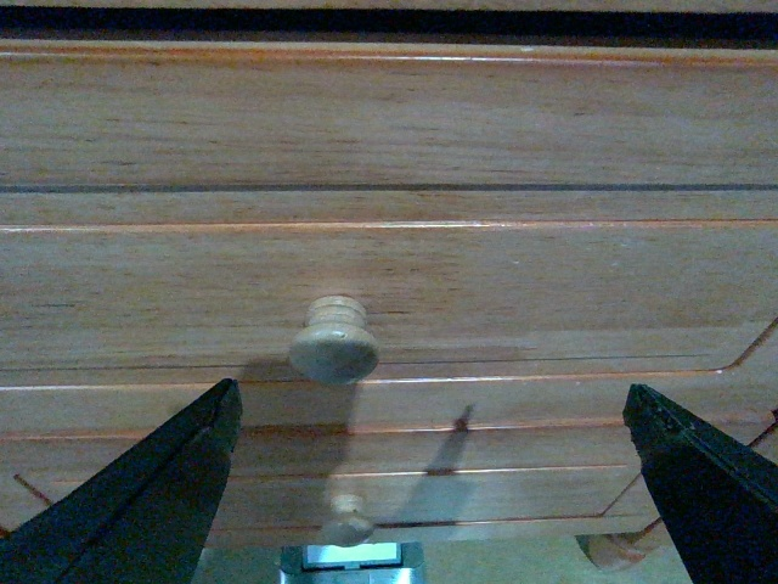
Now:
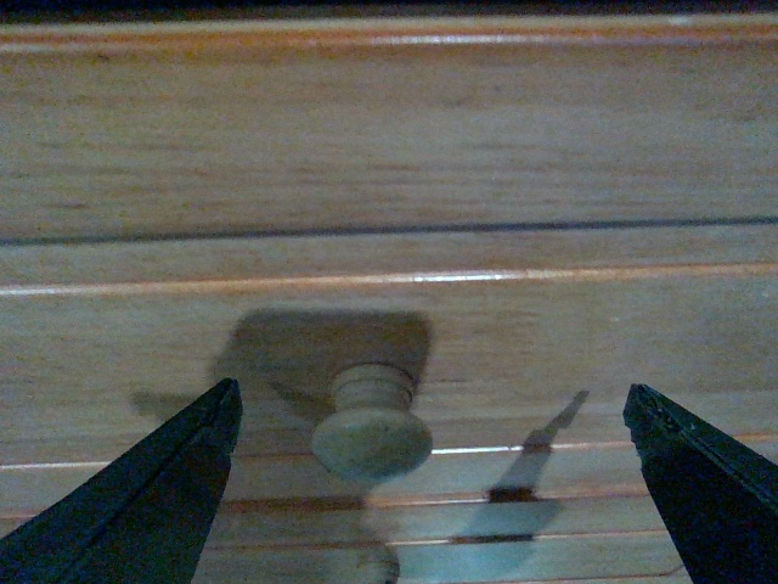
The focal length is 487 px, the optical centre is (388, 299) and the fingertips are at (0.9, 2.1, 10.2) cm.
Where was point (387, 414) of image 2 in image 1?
[345, 327]
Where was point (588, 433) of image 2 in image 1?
[512, 367]
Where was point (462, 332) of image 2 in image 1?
[402, 270]
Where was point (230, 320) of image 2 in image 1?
[228, 255]
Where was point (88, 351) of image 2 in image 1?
[120, 279]
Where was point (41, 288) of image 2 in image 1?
[91, 227]
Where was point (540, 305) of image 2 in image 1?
[459, 249]
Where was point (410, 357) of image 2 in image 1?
[364, 290]
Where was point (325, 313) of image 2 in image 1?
[300, 251]
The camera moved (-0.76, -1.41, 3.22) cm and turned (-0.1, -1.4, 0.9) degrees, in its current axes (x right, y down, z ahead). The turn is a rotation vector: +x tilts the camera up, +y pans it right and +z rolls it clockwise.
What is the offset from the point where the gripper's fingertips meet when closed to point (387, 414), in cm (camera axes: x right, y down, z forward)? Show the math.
In image 1: (345, 327)
Lens distortion: small
Without the rotation = (345, 327) rotated by (0.1, 1.4, -0.9) degrees = (357, 327)
Parallax in y = 327 - 414 = -87 px
Pixels from centre = 327 - 299 = 28 px
Depth = (focal length * move down - pixels from centre * move ahead) / parallax = (487 * (-1.41) - 28 * 3.22) / (-87) = (-686.67 - 90.16) / (-87) = -776.83 / (-87) = 8.9 cm
Right of the camera = (x - centre x) * depth / focal length = (387 - 388) * 8.9 / 487 = 0.0 cm
Down from the camera = (y - centre y) * depth / focal length = (414 - 299) * 8.9 / 487 = 2.1 cm
Offset = (right, down, depth) - fingertips = (0.0, 2.1, 8.9) - (0.9, 2.1, 10.2) = (-0.9, 0.0, -1.3) cm
Between the fingers? yes
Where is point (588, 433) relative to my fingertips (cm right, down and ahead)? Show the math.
In image 1: (512, 367)
Lens distortion: small
Without the rotation = (512, 367) rotated by (0.1, 1.4, -0.9) degrees = (526, 365)
Parallax in y = 365 - 433 = -68 px
Pixels from centre = 365 - 299 = 66 px
Depth = (focal length * move down - pixels from centre * move ahead) / parallax = (487 * (-1.41) - 66 * 3.22) / (-68) = (-686.67 - 212.52) / (-68) = -899.19 / (-68) = 13.2 cm
Right of the camera = (x - centre x) * depth / focal length = (588 - 388) * 13.2 / 487 = 5.4 cm
Down from the camera = (y - centre y) * depth / focal length = (433 - 299) * 13.2 / 487 = 3.6 cm
Offset = (right, down, depth) - fingertips = (5.4, 3.6, 13.2) - (0.9, 2.1, 10.2) = (4.5, 1.5, 3.0) cm
Between the fingers? no
